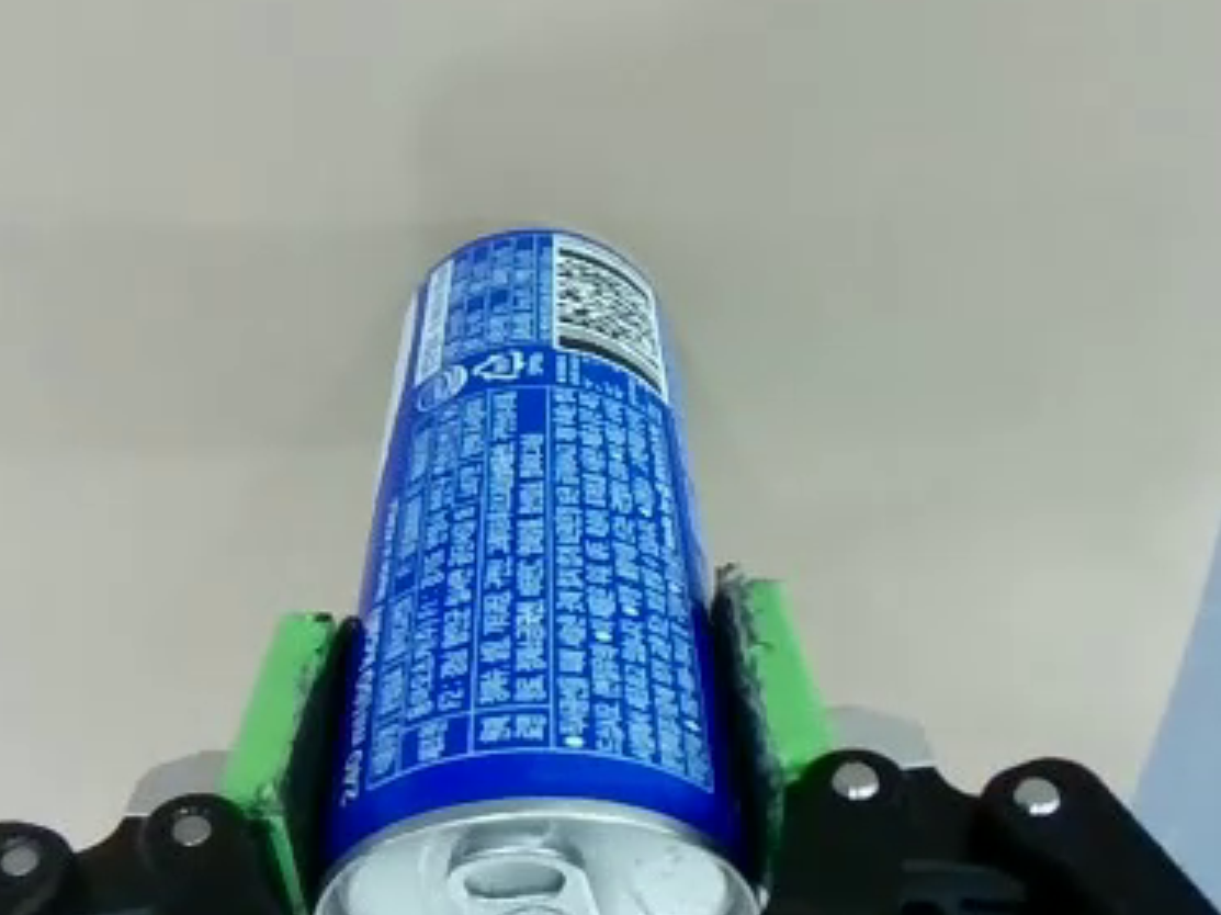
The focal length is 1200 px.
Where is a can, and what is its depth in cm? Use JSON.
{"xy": [531, 831], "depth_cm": 11.8}
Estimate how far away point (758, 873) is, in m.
0.12
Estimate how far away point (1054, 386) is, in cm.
23.4
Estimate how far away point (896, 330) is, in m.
0.23
